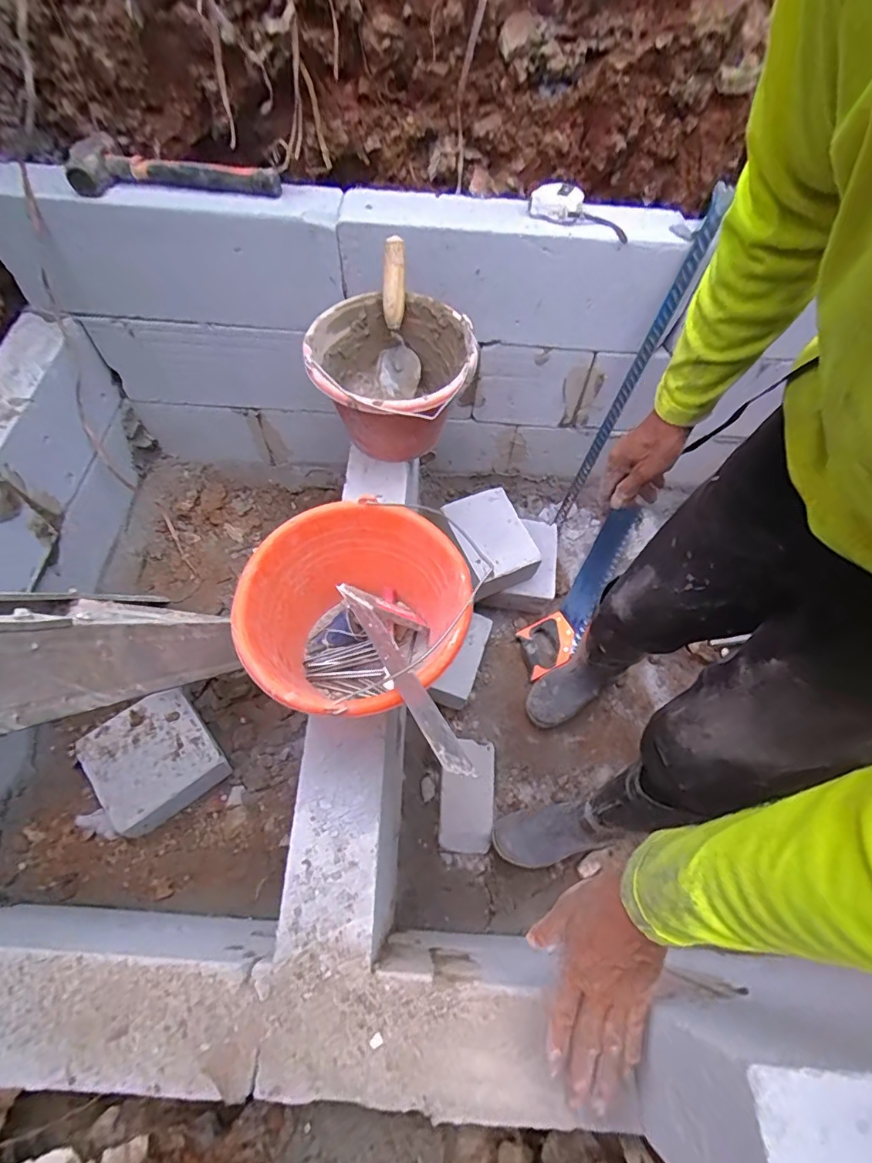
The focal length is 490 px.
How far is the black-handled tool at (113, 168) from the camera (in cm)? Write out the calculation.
Edges: (64, 168), (274, 169)
Real size across the line of sight ≈ 32.4 cm
Apparent size = √((274 − 64)² + (169 − 168)²) = 210 px
Distance = focal length × real size ÷ apparent size = 490 × 32.4 ÷ 210 = 75.6 cm
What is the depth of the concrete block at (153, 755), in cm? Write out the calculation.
Edges: (76, 823), (212, 736)
Real size across the line of sight ≈ 30.7 cm
Apparent size = √((212 − 76)² + (823 − 736)²) = 161 px
Distance = focal length × real size ÷ apparent size = 490 × 30.7 ÷ 161 = 93.4 cm
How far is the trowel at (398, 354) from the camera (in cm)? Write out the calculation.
Edges: (397, 235), (396, 400)
Real size across the line of sight ≈ 25.6 cm
Apparent size = √((397 − 396)² + (400 − 235)²) = 165 px
Distance = focal length × real size ÷ apparent size = 490 × 25.6 ÷ 165 = 76.0 cm
